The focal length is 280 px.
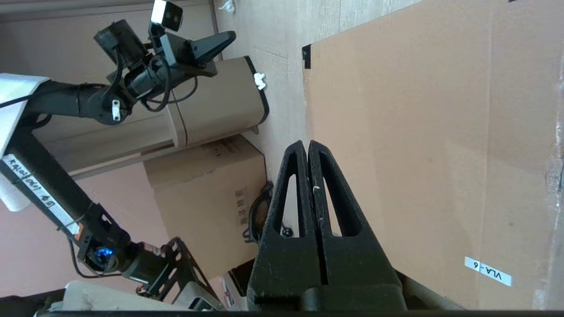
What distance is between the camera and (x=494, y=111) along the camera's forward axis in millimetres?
230

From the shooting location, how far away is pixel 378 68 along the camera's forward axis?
33.6cm

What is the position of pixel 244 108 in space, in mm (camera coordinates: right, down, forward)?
(-122, -169, 925)

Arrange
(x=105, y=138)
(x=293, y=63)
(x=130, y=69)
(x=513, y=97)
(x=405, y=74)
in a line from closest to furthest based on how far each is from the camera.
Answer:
(x=513, y=97) < (x=405, y=74) < (x=130, y=69) < (x=293, y=63) < (x=105, y=138)

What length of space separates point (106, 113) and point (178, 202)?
63.3cm

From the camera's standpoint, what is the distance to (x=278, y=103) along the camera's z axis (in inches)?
33.87

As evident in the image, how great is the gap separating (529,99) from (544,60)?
0.091ft

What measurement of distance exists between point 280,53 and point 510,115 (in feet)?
2.06

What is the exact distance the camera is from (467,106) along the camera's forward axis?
9.84 inches

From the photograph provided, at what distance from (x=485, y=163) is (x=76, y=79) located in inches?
46.36

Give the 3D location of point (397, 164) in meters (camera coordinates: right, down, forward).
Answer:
(0.138, 0.006, 0.337)

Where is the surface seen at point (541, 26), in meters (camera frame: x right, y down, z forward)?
(0.181, -0.093, 0.194)

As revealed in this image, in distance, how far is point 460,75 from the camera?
25.1 cm

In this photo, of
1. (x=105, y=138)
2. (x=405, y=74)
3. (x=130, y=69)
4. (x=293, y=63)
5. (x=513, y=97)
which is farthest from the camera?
(x=105, y=138)

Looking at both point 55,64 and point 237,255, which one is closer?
point 55,64

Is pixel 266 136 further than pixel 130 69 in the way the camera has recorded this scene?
Yes

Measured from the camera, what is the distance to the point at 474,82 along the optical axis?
24.1 centimetres

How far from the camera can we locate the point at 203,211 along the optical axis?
1106 millimetres

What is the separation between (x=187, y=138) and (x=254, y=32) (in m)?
0.39

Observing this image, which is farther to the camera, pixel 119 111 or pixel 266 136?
pixel 266 136

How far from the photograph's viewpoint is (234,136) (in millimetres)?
1222

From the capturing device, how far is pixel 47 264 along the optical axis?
3.619ft

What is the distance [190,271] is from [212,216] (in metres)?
0.49
